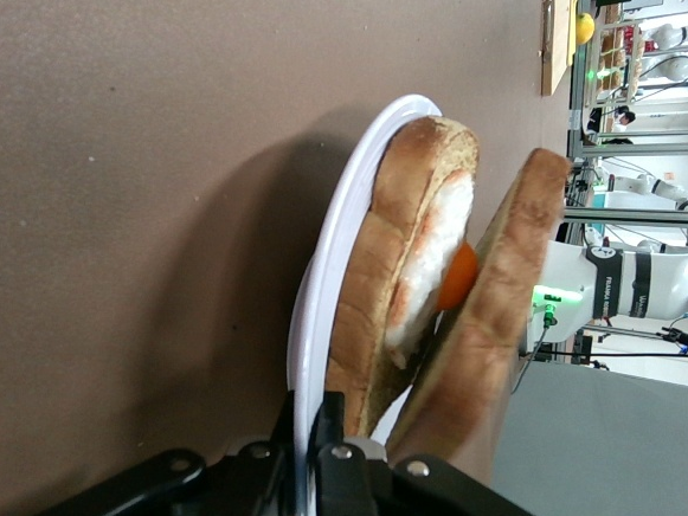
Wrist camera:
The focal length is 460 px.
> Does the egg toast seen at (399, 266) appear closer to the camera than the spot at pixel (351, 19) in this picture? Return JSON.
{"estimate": true}
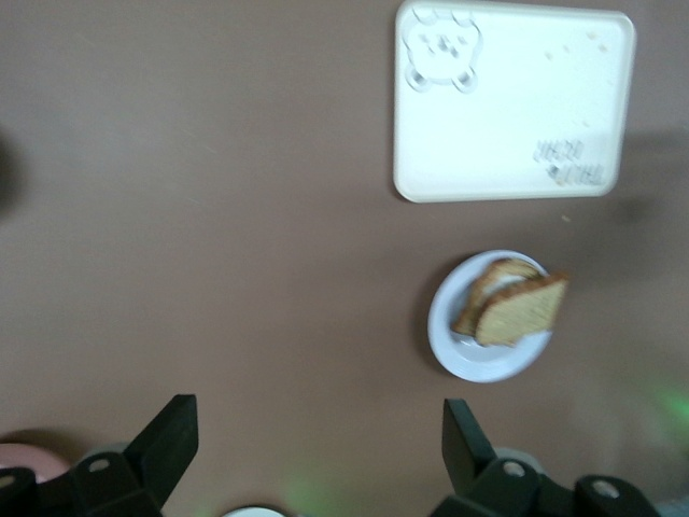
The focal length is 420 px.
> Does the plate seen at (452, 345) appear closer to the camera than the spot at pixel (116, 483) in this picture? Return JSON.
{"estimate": false}
